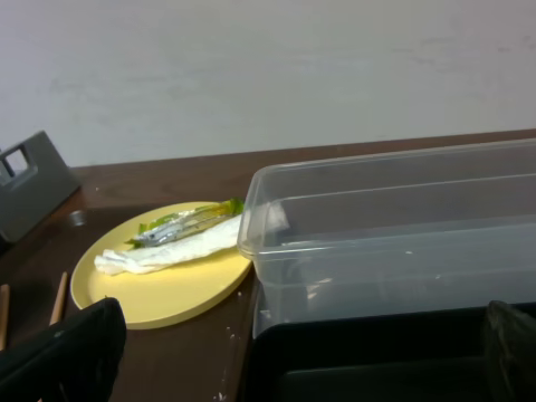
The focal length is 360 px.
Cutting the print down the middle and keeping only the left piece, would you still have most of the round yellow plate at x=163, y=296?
Yes

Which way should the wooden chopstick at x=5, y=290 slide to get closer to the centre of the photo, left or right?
Right

